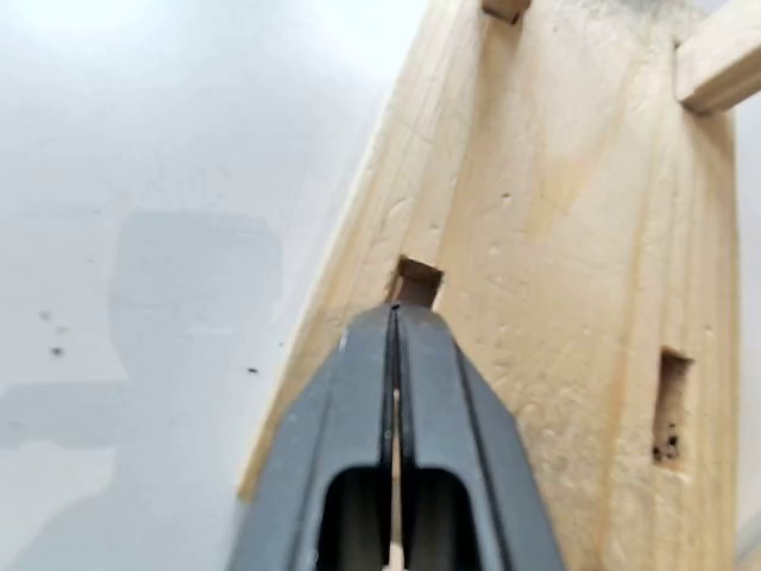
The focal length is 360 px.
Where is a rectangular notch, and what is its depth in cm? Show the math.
Pixel: (674, 365)
Opposite edges: (665, 467), (677, 352)
Size in pixels = √((677 − 665)² + (467 − 352)²) = 116 px
Physical size ≈ 3.5 cm
Distance from the camera = focal length × physical size / size in pixels = 360 × 3.5 / 116 = 10.9 cm
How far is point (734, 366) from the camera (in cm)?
11.9
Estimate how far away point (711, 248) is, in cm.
12.6
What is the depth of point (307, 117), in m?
0.131
